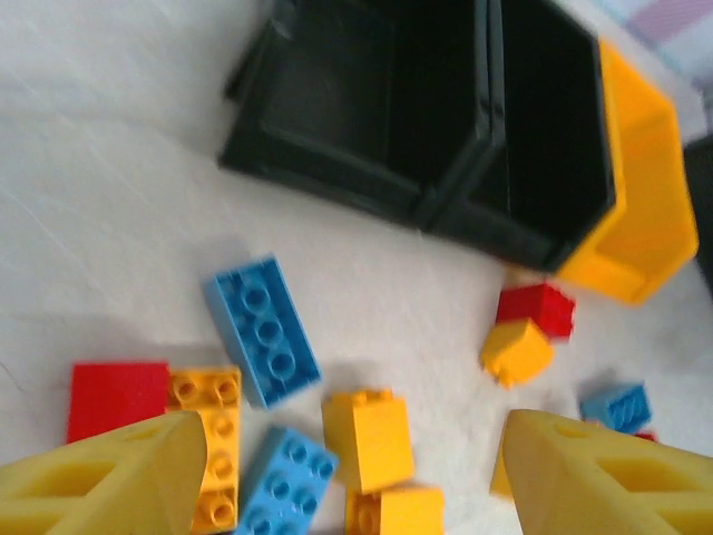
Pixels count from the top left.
(1) When passing the yellow lego @ x=364, y=422 over to the yellow block brick @ x=518, y=351, does the object travel rightward in the photo?
Solution: yes
(2) To move the view from the light blue brick @ x=251, y=305 over to the yellow lego @ x=364, y=422, should the frame pan right or left?
Solution: right
(3) If this photo were printed mirror-reversed across a two-page spread, which page would the yellow block brick @ x=518, y=351 be on, left or right?
Solution: left
